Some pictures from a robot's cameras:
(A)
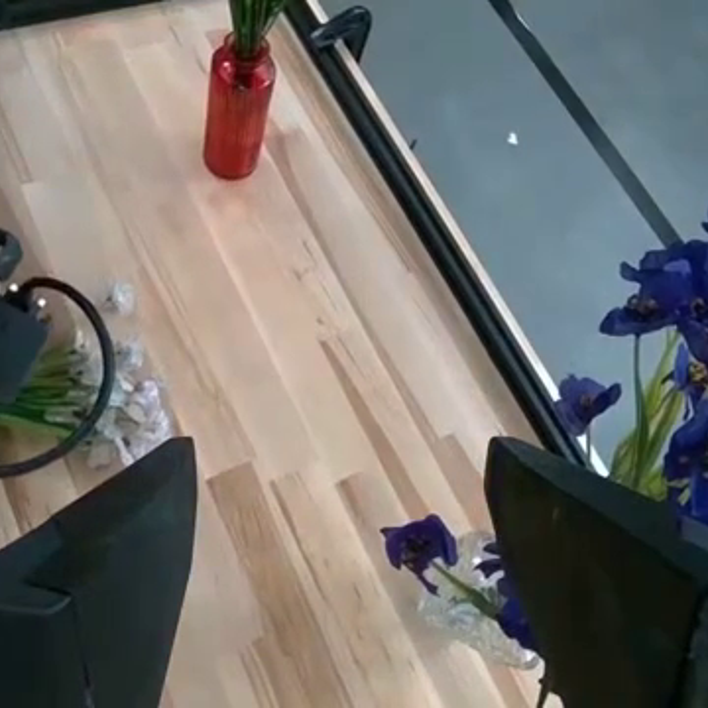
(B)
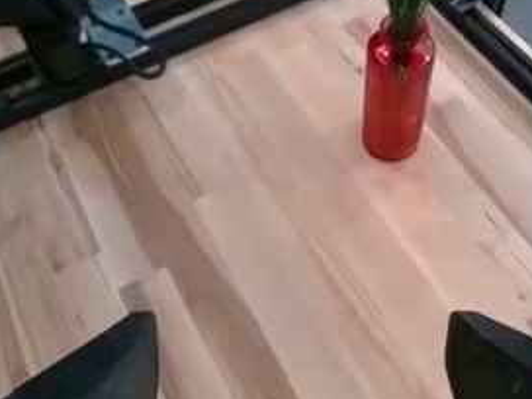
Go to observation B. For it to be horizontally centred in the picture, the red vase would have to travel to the left.
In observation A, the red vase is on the left.
